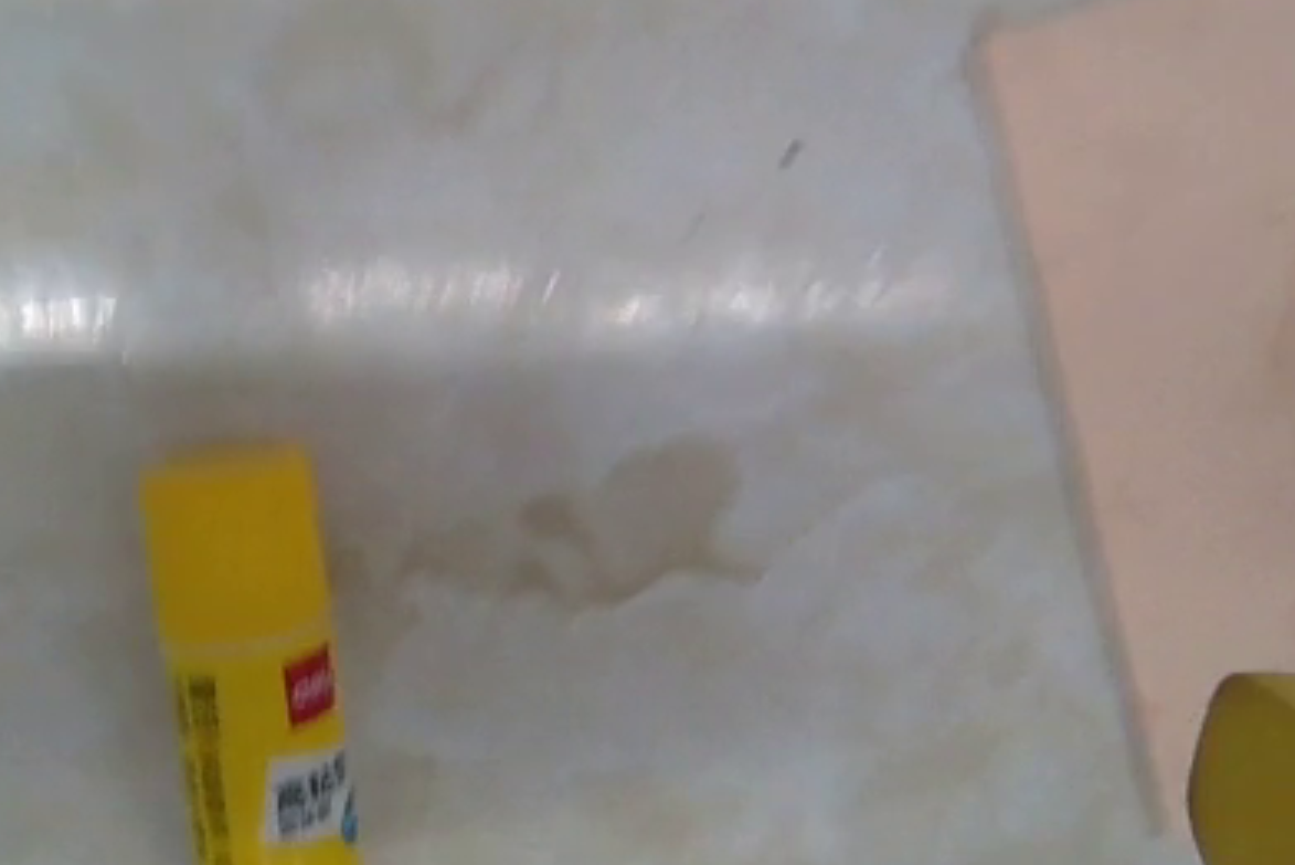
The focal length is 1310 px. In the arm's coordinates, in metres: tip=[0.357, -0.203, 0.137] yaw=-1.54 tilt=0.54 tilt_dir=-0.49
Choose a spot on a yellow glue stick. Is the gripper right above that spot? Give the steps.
Yellow glue stick: pixel (230, 518)
Spot straight below the gripper: (328, 469)
Gap right in the image ≈ -0.016 m
Gap up in the image ≈ -0.004 m
Image right, in the arm's axes = (cos(yaw), sin(yaw)) = (cos(-1.54), sin(-1.54)) = (0.031, -1.000)
Image up, in the arm's axes = (-sin(yaw), cos(yaw)) = (1.000, 0.031)
Move = gap right × image right + gap up × image up = -0.016 × (0.031, -1.000) + (-0.004) × (1.000, 0.031) = (-0.004, 0.016) m
Goal = tip + move = (0.357, -0.203) + (-0.004, 0.016) = (0.353, -0.187) m
Distance to move = √((-0.004)² + 0.016²) = 0.016 m
Lined up (within 0.02 m)? 0.016 < 0.02, so yes
